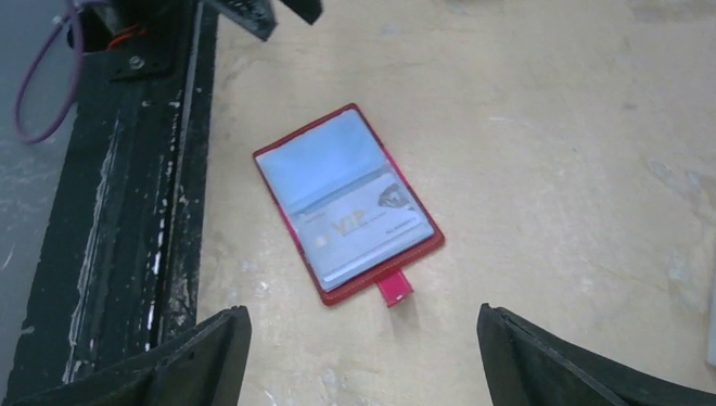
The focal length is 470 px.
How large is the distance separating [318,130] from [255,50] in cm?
14.3

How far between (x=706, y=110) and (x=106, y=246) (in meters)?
0.513

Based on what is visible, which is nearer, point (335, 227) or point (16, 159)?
point (335, 227)

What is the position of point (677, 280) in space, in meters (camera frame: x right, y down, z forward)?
(0.222, 0.054, 0.316)

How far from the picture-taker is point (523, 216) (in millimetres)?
357

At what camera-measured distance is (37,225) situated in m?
0.429

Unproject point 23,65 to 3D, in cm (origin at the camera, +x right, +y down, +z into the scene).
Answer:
(-37.6, -15.4, 53.7)

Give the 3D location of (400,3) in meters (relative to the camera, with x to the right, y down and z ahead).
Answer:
(0.044, -0.205, 0.487)

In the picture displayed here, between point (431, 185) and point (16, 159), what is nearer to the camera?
point (431, 185)

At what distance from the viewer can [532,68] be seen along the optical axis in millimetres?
420

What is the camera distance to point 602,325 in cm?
31.2

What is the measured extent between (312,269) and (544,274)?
0.171 meters

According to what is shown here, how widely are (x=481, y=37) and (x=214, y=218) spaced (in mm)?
298

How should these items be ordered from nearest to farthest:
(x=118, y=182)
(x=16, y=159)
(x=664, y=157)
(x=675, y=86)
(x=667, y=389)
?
(x=667, y=389) → (x=664, y=157) → (x=675, y=86) → (x=118, y=182) → (x=16, y=159)

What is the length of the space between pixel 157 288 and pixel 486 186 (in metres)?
0.279

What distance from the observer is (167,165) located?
1.446ft

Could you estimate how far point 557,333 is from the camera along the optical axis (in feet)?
1.033

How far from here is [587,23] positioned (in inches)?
17.05

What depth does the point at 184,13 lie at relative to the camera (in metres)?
0.525

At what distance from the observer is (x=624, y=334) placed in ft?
1.006

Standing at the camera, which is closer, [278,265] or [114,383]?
[114,383]

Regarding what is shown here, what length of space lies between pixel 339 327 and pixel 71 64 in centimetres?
42.6

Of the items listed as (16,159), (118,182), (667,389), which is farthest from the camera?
(16,159)
